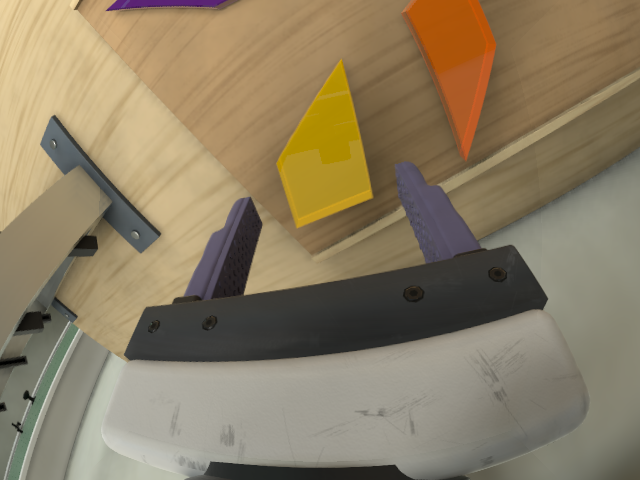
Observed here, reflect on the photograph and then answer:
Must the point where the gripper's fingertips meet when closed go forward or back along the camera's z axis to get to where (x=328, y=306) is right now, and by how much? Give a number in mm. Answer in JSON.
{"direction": "back", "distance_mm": 88}

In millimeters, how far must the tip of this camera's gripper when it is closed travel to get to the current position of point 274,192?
60

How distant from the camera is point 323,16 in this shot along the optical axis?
124 mm

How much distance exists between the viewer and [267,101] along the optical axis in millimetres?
157

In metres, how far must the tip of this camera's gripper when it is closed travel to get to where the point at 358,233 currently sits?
0.071

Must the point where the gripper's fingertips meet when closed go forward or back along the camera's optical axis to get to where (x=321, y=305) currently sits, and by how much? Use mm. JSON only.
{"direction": "back", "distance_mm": 88}

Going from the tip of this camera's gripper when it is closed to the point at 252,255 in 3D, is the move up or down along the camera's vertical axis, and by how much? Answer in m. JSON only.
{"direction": "down", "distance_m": 0.032}

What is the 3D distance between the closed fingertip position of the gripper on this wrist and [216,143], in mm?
86

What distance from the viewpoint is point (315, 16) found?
0.408 feet

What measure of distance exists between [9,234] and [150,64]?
0.153 metres

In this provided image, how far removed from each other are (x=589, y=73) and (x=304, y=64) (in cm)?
21.9

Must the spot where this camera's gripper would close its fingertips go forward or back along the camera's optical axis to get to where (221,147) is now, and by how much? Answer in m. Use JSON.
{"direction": "forward", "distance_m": 0.025}

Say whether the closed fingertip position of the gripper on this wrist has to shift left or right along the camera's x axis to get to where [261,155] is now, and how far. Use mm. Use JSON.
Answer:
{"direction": "left", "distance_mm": 42}

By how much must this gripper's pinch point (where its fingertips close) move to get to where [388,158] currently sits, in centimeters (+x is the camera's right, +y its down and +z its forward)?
(4.3, -3.0, 2.9)

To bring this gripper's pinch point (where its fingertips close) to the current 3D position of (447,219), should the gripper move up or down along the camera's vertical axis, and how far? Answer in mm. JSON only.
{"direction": "down", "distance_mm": 17}

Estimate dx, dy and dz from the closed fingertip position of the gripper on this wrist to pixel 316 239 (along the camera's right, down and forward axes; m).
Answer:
(-0.005, 0.024, 0.073)

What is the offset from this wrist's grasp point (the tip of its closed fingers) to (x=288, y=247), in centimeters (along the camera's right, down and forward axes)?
(-3.0, 3.1, 9.0)

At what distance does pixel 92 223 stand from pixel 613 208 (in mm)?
446

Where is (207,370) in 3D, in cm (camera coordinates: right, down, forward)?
(-2.5, 2.9, 5.5)

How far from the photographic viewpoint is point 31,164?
18.0cm
